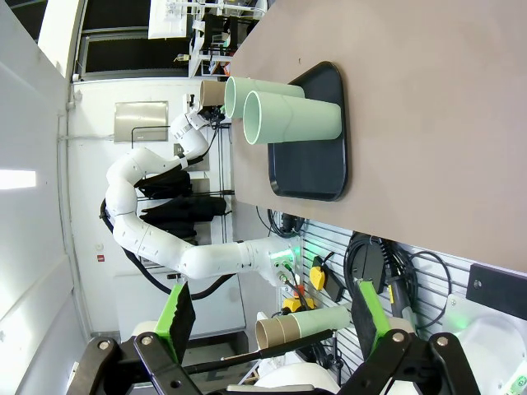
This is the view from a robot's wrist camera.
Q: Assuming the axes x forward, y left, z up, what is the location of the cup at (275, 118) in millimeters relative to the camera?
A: (439, -15, 132)
